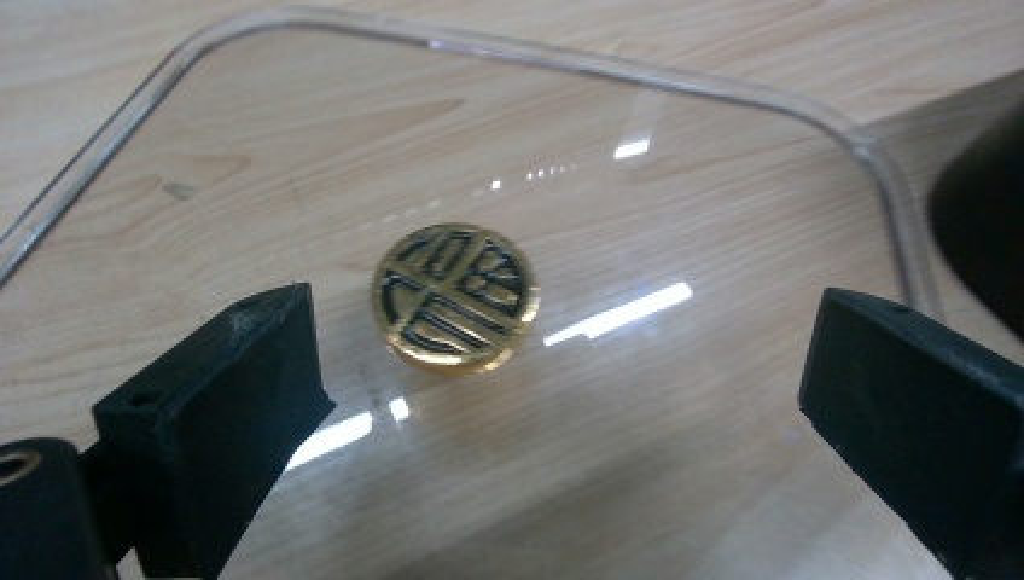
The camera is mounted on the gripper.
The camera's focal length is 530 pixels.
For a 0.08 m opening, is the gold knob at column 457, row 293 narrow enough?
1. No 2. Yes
2.
